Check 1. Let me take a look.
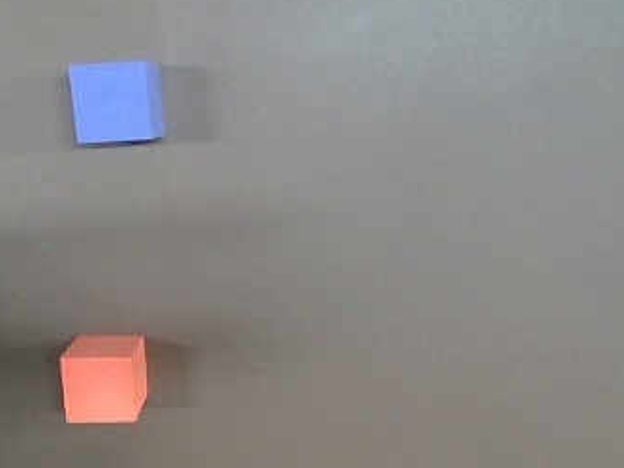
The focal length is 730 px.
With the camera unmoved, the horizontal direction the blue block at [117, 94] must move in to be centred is right.
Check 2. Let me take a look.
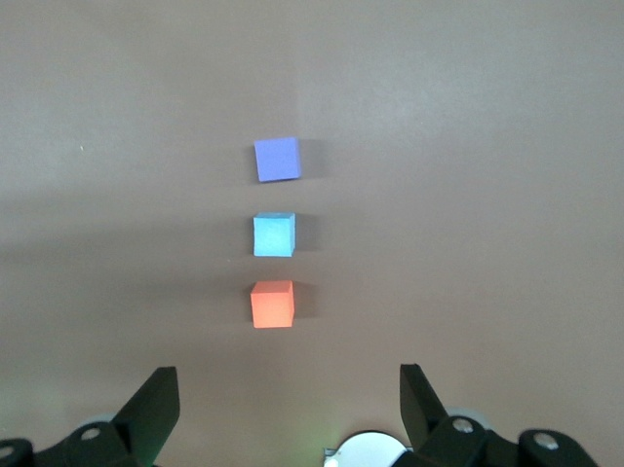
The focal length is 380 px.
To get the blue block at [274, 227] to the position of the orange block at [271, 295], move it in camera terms 0.9 cm left, 11.0 cm down and 3.6 cm forward.
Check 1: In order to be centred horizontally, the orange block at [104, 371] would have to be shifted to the right.
